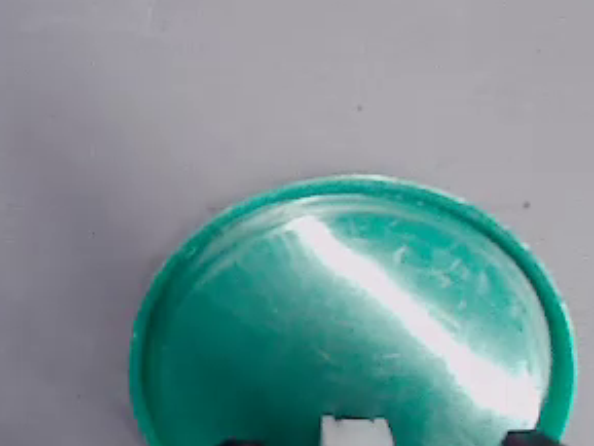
What's the depth to the point at 188,179? Answer in a sentence.
That's 0.109 m.
If I'm looking through this camera, how far away is the point at 414,142? Answer in a sentence.
It's 0.108 m away.
Find the distance between the point at 188,179 and the point at 412,368. Tell me briefly.
Close to 0.055 m.
How far is the point at 333,264 from where the picture was taken? Tell me briefly.
0.104 m or so.
From the camera, how far is the point at 395,130? Tell me briefly.
Approximately 0.108 m.
What's the camera's distance to the point at 112,264? Answer in a sentence.
I'd estimate 0.109 m.
What's the distance from my viewpoint to the point at 412,368? Answer in a sentence.
It's roughly 0.104 m from the lens.
